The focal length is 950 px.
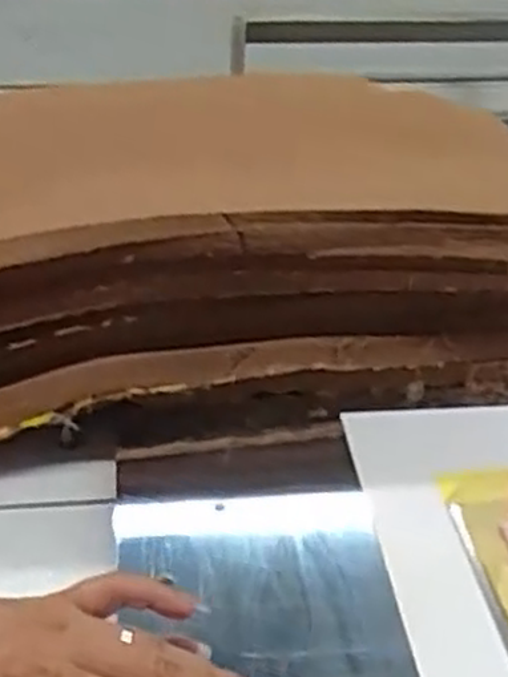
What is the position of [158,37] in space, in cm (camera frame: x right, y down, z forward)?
(-12.9, -40.3, 130.0)

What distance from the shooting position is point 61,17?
51.81 inches

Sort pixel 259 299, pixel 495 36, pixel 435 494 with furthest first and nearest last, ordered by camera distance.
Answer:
pixel 495 36, pixel 259 299, pixel 435 494

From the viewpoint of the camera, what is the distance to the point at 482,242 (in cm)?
51.7

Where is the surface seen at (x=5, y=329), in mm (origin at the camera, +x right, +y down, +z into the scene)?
(-130, -5, 493)

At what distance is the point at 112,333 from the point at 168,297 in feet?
0.121

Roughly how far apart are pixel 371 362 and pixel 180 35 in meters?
0.883

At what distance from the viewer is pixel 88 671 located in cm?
33.1

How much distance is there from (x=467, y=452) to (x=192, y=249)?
7.67 inches

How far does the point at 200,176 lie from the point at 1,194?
0.434 ft

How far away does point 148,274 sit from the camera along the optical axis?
494mm

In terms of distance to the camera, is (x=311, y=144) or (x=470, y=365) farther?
(x=311, y=144)

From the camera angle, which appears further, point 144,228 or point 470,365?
point 470,365

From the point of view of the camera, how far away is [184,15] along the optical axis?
1299 mm

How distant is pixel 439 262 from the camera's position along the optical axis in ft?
1.711

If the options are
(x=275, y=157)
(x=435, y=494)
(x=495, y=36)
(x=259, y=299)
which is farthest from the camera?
(x=495, y=36)

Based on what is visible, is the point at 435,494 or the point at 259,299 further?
the point at 259,299

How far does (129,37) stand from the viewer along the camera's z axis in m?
1.310

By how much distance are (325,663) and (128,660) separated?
89 millimetres

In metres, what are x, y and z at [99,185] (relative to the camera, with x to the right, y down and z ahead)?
(-0.101, -0.099, 0.617)

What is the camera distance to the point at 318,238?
504 millimetres

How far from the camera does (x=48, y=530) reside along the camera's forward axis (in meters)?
0.478

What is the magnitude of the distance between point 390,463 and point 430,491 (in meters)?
0.055
